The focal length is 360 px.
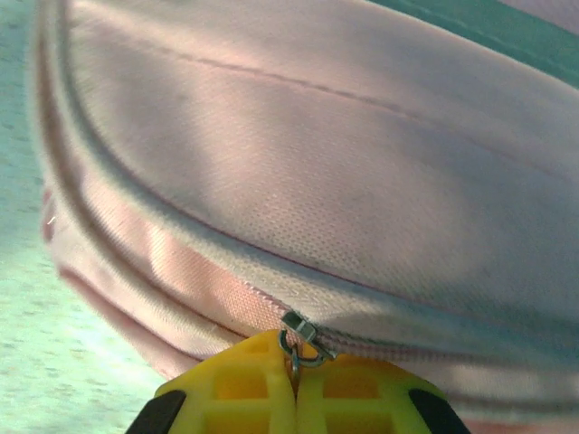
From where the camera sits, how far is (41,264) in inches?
7.85

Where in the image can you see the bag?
(317, 163)

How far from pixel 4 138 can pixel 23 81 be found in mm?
36

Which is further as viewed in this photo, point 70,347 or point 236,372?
point 70,347

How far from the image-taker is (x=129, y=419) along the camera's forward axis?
194 millimetres

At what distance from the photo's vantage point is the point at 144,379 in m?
0.197

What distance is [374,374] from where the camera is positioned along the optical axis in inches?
2.72

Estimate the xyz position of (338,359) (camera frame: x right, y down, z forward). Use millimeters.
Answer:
(10, 29, 75)

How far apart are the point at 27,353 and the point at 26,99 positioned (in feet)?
0.480

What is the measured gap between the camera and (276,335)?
8.6 centimetres

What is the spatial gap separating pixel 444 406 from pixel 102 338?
195mm

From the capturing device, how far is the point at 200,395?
62mm

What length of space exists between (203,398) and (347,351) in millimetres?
31

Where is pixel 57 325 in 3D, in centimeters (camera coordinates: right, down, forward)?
(-13.1, 5.9, 19.7)

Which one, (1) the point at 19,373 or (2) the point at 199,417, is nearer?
(2) the point at 199,417

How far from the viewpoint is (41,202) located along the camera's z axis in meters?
0.202

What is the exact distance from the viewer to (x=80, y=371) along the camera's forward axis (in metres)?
0.195
